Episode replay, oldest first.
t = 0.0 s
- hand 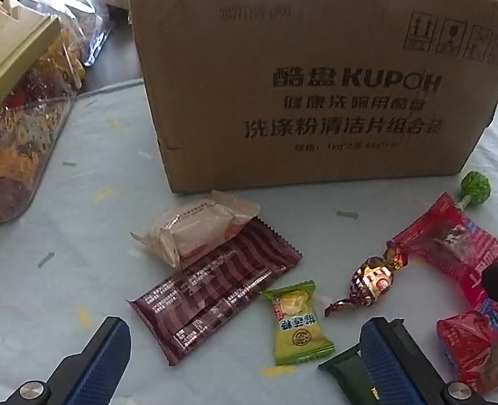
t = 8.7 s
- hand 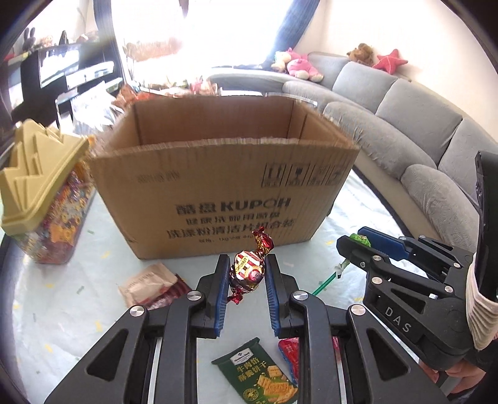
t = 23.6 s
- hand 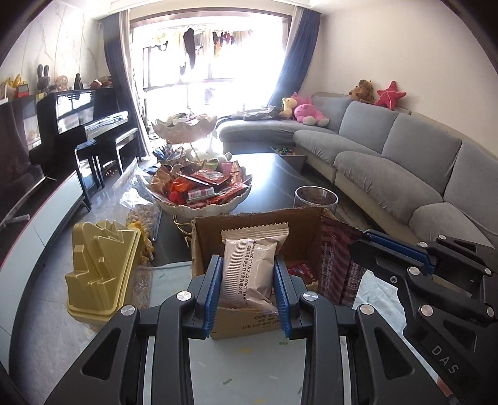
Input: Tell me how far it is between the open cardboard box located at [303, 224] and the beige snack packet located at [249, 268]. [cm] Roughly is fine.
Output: Approximately 26 centimetres
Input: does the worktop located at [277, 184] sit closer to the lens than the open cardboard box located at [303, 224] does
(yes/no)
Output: No
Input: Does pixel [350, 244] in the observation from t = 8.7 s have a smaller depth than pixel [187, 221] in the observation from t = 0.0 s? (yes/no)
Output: Yes
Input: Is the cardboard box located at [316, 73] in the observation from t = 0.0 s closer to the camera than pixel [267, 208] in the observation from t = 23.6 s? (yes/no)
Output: Yes
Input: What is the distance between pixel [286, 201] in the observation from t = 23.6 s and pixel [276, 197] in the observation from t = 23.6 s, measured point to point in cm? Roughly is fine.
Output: Approximately 4 centimetres
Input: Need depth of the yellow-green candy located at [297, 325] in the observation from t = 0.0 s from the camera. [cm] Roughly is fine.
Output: Approximately 16 centimetres
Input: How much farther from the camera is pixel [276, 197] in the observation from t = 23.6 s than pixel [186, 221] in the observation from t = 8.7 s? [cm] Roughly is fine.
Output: 49 centimetres
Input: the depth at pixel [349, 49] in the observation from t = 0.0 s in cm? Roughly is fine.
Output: Approximately 16 centimetres
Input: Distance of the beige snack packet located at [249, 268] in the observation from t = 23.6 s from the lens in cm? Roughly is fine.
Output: Approximately 10 centimetres
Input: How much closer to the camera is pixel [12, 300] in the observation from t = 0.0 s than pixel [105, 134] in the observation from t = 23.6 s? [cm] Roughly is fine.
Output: 130 centimetres
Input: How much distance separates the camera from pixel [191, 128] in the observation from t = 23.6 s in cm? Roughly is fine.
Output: Approximately 44 centimetres
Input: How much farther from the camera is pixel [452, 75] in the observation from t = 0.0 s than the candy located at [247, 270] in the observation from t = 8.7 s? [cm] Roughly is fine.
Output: 6 centimetres
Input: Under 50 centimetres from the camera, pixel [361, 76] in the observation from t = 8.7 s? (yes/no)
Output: No
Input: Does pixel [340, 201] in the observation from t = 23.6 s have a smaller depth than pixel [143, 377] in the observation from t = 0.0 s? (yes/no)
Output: No
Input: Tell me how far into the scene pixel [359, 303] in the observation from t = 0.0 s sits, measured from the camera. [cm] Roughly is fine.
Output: Approximately 17 centimetres
